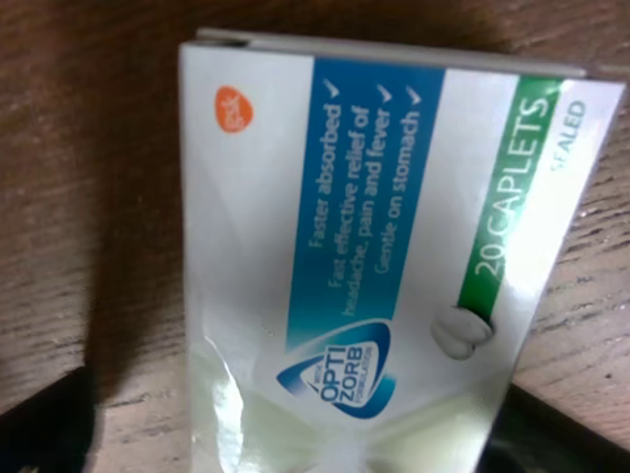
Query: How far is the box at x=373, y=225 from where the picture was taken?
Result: 5.4 centimetres.
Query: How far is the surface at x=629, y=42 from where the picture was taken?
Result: 7.2 centimetres.
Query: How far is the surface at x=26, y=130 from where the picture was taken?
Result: 7.1 centimetres.
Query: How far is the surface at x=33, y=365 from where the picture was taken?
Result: 9.3 centimetres.
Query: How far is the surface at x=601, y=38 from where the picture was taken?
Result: 7.1 centimetres.
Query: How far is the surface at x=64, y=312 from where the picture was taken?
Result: 8.7 centimetres.
